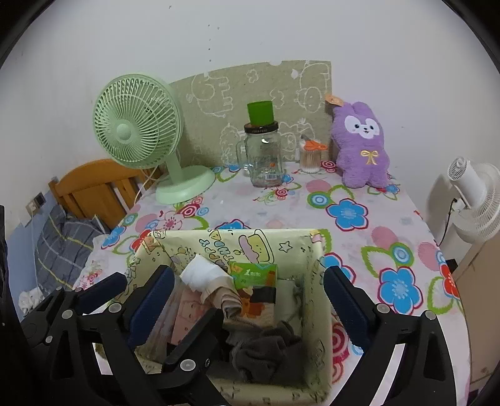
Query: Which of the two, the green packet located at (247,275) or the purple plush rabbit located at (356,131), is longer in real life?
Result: the purple plush rabbit
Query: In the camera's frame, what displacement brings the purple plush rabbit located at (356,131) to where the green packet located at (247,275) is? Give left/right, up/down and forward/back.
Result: left 238 mm, down 240 mm and back 164 mm
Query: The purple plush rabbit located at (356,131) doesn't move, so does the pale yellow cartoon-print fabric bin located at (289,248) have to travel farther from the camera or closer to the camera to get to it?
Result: farther
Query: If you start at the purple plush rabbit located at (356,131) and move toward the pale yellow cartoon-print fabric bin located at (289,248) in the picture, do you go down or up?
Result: down
